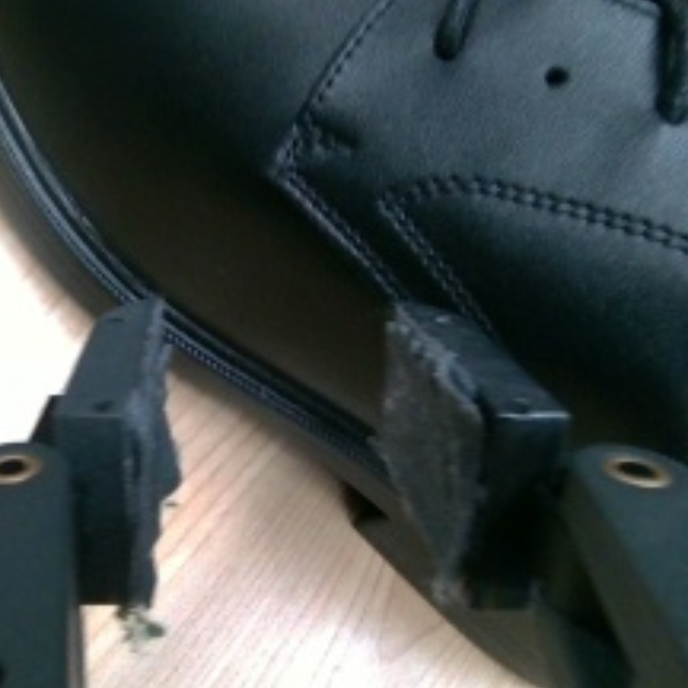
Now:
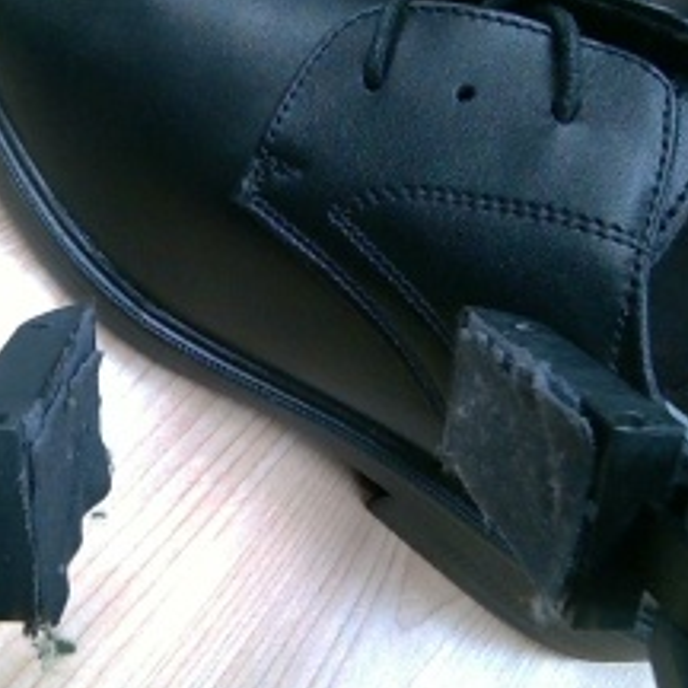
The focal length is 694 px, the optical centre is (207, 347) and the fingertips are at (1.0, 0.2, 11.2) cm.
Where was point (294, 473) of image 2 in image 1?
[280, 484]
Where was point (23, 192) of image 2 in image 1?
out of view
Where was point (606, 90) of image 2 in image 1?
out of view
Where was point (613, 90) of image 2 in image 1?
out of view
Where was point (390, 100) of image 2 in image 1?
[465, 75]
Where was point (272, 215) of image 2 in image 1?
[309, 196]
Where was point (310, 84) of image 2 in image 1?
[370, 44]
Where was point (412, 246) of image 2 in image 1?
[476, 251]
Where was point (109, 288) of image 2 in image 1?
[94, 261]
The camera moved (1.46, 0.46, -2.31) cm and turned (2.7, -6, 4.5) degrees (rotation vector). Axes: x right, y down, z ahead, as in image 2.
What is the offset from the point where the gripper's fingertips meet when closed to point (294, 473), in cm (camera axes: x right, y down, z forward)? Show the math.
In image 1: (280, 484)
Lens distortion: small
Corrected for the turn = (280, 484) rotated by (-2.7, 6, -4.5) degrees = (368, 512)
Shift in x = 368 - 294 = 74 px
Pixels from centre = 368 - 207 = 161 px
Depth = (focal length * move right - pixels from centre * move ahead) / shift = (694 * 1.46 - 161 * (-2.31)) / 74 = (1013.24 - (-371.91)) / 74 = 1385.15 / 74 = 18.7 cm
Right of the camera = (x - centre x) * depth / focal length = (294 - 207) * 18.7 / 694 = 2.3 cm
Down from the camera = (y - centre y) * depth / focal length = (473 - 347) * 18.7 / 694 = 3.4 cm
Offset = (right, down, depth) - fingertips = (2.3, 3.4, 18.7) - (1.0, 0.2, 11.2) = (1.3, 3.2, 7.5) cm
Would closing now pinch that exact spot? no
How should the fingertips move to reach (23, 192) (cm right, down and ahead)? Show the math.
In image 1: out of view, so can't triangulate
Depth by eye ≈ 17.3 cm
Right of the camera = (x - centre x) * depth / focal length = (23 - 207) * 17.3 / 694 = -4.6 cm
Down from the camera = (y - centre y) * depth / focal length = (192 - 347) * 17.3 / 694 = -3.9 cm
Offset = (right, down, depth) - fingertips = (-4.6, -3.9, 17.3) - (1.0, 0.2, 11.2) = (-5.6, -4.1, 6.1) cm
Would closing now pinch that exact spot? no
